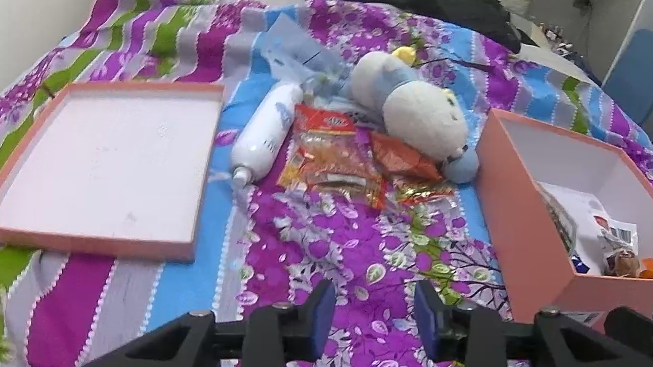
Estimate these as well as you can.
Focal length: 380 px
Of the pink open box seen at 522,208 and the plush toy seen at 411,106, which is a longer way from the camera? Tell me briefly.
Farther: the plush toy

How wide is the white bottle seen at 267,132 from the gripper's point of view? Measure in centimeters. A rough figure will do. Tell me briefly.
Something like 6 cm.

